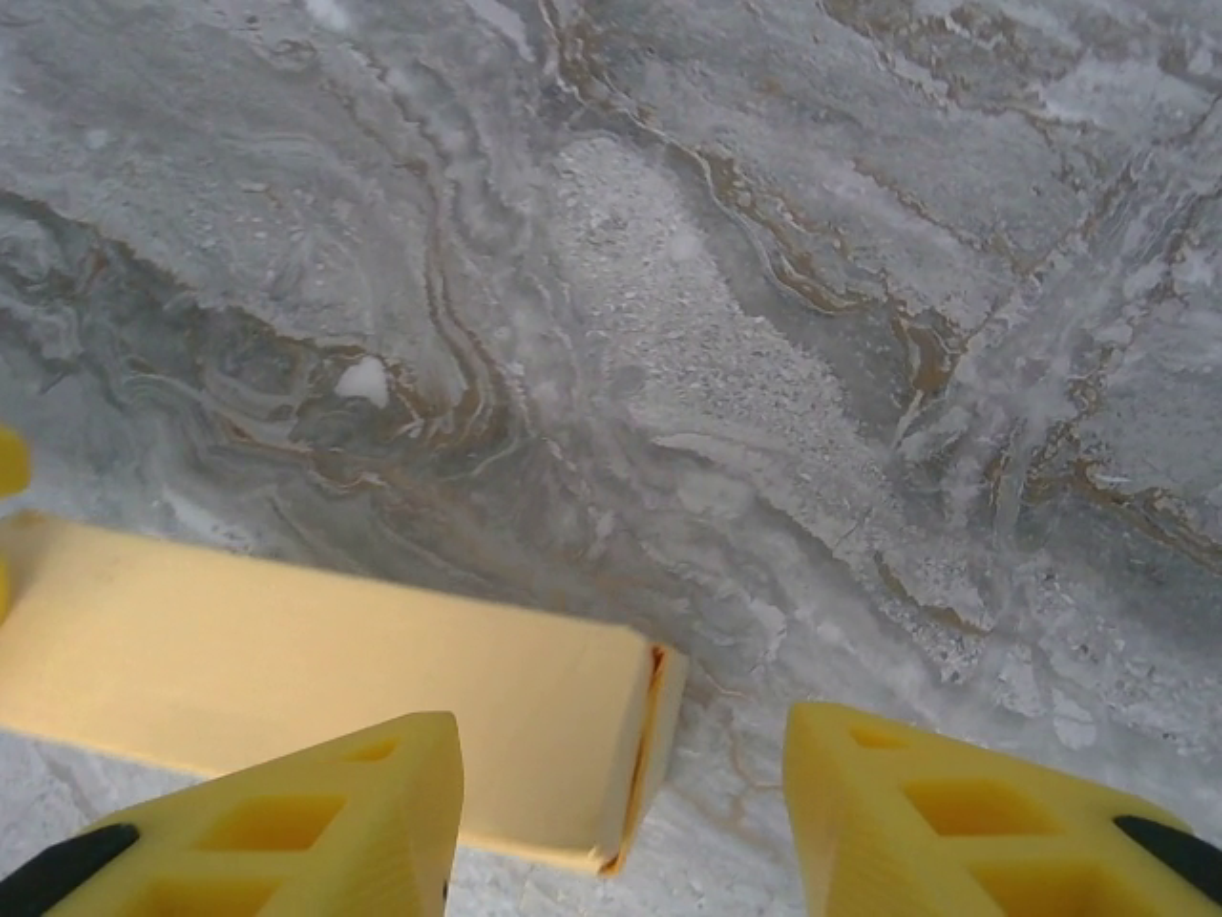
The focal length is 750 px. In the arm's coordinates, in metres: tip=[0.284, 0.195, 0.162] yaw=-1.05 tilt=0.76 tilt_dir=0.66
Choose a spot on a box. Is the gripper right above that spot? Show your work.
Box: at (325, 669)
Going straight down, the gripper lands at: (654, 727)
Offset right in the image ≈ -0.062 m
Offset up in the image ≈ 0.011 m
Image right, in the arm's axes = (cos(yaw), sin(yaw)) = (cos(-1.05), sin(-1.05)) = (0.498, -0.867)
Image up, in the arm's axes = (-sin(yaw), cos(yaw)) = (0.867, 0.498)
Move = offset right · image right + offset up · image up = -0.062 · (0.498, -0.867) + 0.011 · (0.867, 0.498) = (-0.021, 0.059) m
New position = tip + move = (0.284, 0.195) + (-0.021, 0.059) = (0.263, 0.254) m
Length of the move = √((-0.021)² + 0.059²) = 0.063 m
Lined up (within 0.02 m)? 0.063 ≥ 0.02, so no
